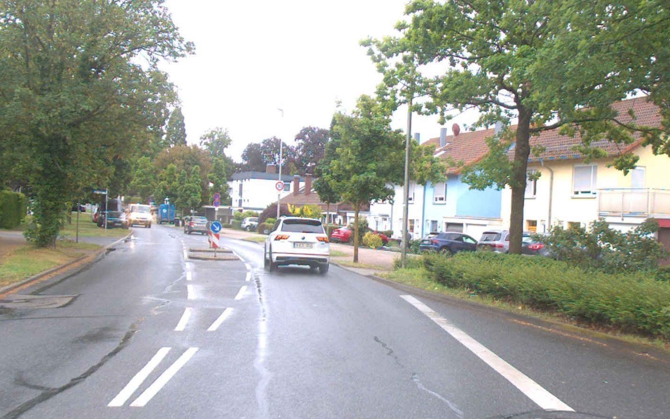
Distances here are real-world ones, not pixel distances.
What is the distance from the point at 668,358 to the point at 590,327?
6.80ft

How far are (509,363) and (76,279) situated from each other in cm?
1381

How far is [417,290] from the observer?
665 inches

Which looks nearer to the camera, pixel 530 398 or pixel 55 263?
pixel 530 398

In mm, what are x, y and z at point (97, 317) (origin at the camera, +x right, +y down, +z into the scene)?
(-3803, 1648, 12481)

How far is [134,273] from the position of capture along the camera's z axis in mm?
21871

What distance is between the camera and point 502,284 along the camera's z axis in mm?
13884

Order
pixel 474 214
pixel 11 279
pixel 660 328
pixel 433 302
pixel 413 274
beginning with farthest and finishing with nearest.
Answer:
1. pixel 474 214
2. pixel 413 274
3. pixel 11 279
4. pixel 433 302
5. pixel 660 328

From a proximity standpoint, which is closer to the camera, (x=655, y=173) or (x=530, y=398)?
(x=530, y=398)

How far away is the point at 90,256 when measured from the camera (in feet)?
98.8

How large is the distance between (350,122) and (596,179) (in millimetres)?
12941

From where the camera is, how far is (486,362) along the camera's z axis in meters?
8.44

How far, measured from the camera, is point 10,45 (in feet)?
74.7

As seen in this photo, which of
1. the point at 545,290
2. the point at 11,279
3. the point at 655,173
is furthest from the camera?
the point at 655,173

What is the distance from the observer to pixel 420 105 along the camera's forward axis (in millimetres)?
22030

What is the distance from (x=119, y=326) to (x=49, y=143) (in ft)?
55.4

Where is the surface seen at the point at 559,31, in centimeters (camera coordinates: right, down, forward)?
(346, -262, 1164)

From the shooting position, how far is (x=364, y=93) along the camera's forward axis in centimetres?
3126

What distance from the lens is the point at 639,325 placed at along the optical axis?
1011 cm

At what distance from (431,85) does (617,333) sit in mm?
12016

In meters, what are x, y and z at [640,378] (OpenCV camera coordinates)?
(3.14, 1.65, 7.63)

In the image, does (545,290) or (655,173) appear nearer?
(545,290)

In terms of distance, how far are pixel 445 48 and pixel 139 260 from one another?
47.8ft
